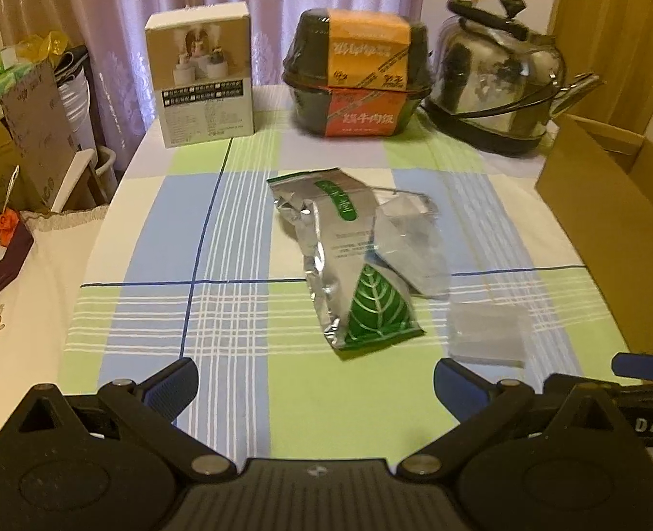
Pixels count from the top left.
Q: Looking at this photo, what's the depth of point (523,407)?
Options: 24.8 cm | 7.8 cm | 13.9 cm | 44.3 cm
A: 7.8 cm
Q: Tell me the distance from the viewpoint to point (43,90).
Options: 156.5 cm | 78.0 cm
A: 78.0 cm
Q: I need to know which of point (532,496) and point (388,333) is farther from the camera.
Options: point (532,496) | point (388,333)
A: point (388,333)
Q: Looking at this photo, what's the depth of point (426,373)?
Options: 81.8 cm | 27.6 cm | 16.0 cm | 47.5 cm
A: 27.6 cm
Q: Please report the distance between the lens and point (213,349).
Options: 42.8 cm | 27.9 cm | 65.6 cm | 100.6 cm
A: 27.9 cm
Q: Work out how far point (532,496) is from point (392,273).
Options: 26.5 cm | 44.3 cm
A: 26.5 cm
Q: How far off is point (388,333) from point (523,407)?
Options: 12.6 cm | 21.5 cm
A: 21.5 cm
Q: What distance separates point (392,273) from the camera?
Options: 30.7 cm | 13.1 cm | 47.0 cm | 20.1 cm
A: 30.7 cm
